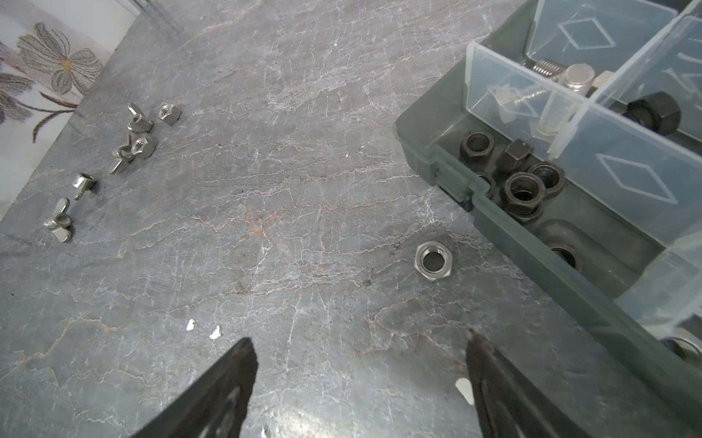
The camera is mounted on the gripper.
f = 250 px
If x were measured leftward from the right edge, which of the dark grey plastic organizer box at pixel column 618, row 250 and the image centre would have the higher x, the object or the centre?
Answer: The centre
If the robot turned its wrist camera as little as possible so that the dark grey plastic organizer box at pixel column 618, row 250 just slipped out of view, would it turn left or right?
Answer: Left
Scanning the photo from its right edge to its left, does the centre come before or after the darker nut at pixel column 517, row 151?
Answer: After
